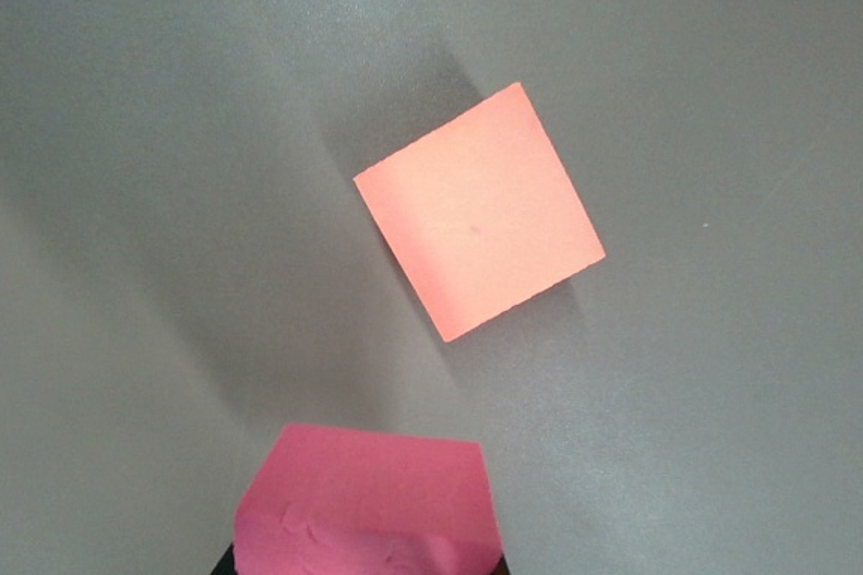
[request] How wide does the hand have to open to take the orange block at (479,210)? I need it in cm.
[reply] 5.9cm
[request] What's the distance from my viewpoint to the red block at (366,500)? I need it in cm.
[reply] 13.8cm
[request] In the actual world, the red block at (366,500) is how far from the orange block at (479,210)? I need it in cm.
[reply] 9.9cm
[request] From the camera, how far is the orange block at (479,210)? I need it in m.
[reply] 0.184m
